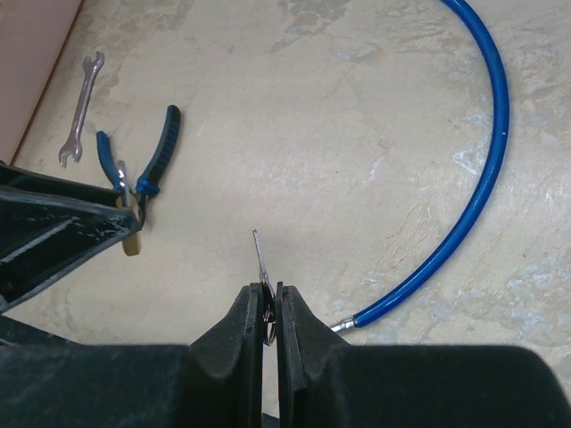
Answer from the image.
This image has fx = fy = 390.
Operator: In this picture, how far from the camera is the spot at (351, 20)?
A: 62 centimeters
B: 28 centimeters
C: 42 centimeters
D: 92 centimeters
Robot: C: 42 centimeters
Operator: Can you tell how far the spot at (242, 132) is from the camera?
A: 42 centimeters
B: 23 centimeters
C: 12 centimeters
D: 7 centimeters
Robot: A: 42 centimeters
Operator: Is the spot at (123, 137) nearer than 100 centimeters to the camera or not?
A: Yes
B: No
Robot: A: Yes
Operator: When you look at this photo, can you tell me which of the two, the spot at (539, 282) or the spot at (177, 323), is positioned farther away from the camera that took it?
A: the spot at (539, 282)
B: the spot at (177, 323)
Robot: B: the spot at (177, 323)
Operator: Depth of the spot at (129, 103) from the viewer?
A: 92 centimeters
B: 50 centimeters
Robot: B: 50 centimeters
